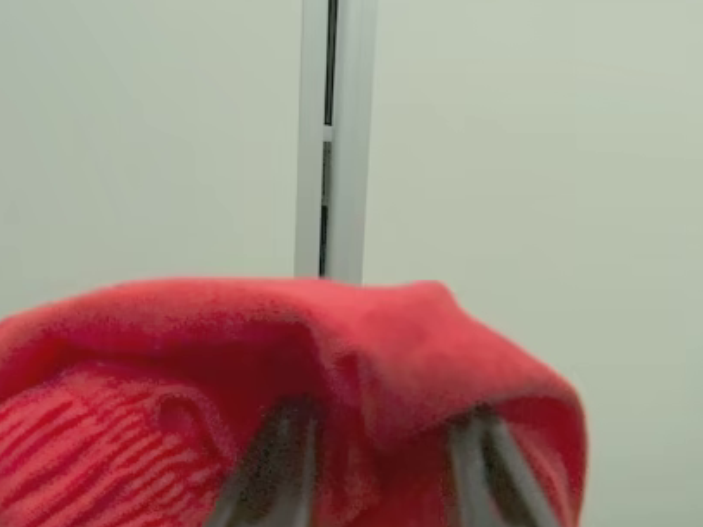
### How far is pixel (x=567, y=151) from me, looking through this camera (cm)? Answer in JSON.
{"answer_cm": 105.7}

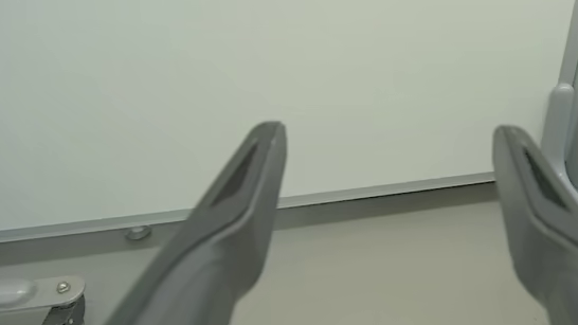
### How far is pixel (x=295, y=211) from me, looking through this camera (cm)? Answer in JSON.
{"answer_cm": 91.1}

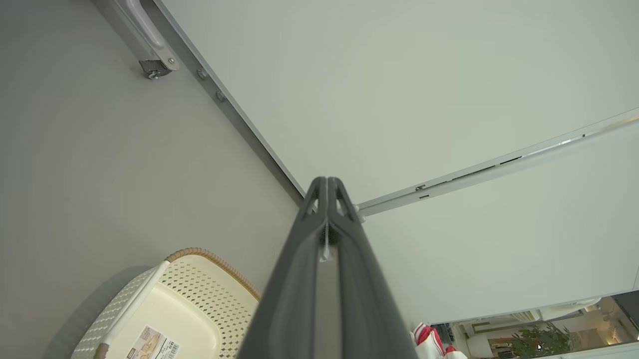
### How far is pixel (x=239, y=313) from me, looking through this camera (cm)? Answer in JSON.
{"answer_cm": 50.3}

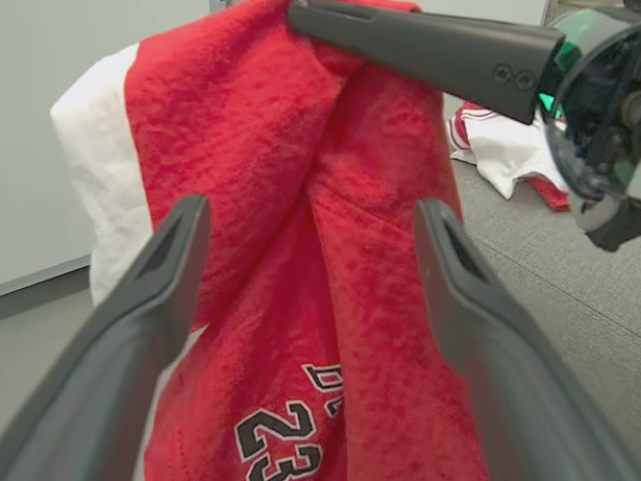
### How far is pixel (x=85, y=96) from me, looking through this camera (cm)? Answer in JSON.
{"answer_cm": 15.4}

